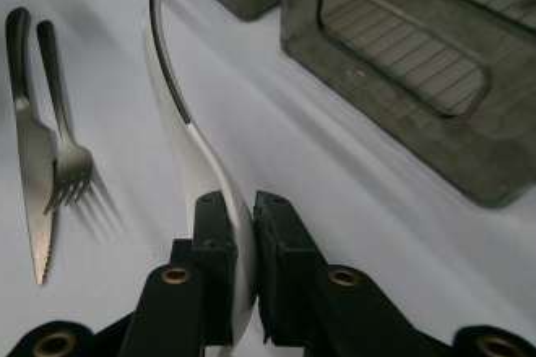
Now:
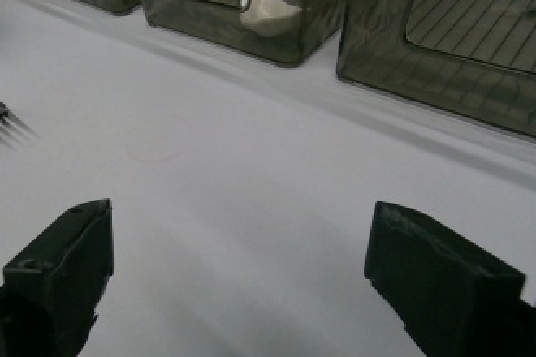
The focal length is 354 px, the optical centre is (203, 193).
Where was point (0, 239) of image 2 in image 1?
out of view
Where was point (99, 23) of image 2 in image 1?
[217, 36]
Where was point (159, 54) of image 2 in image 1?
[291, 125]
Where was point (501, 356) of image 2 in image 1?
on the gripper
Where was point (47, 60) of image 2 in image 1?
[146, 90]
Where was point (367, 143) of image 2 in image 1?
out of view
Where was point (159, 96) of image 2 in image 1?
hidden
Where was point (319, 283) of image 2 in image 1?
out of view
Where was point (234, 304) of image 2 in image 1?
out of view
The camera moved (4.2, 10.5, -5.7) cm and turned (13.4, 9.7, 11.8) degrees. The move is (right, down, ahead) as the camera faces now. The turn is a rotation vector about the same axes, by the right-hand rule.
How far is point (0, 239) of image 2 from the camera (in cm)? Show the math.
Match in image 1: out of view, so can't triangulate
Depth by eye ≈ 17.3 cm
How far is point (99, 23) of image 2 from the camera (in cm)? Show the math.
Match in image 1: (217, 36)
Lens distortion: small
Without the rotation = (217, 36) rotated by (-13.4, -9.7, -11.8) degrees = (136, 132)
Shift in y = 132 - 23 = 109 px
Pixels from centre = 132 - 193 = -61 px
Depth = (focal length · move down - pixels from centre · move ahead) / shift = (354 · 10.5 - (-61) · (-5.7)) / 109 = (3717 - 347.7) / 109 = 3369.3 / 109 = 30.9 cm
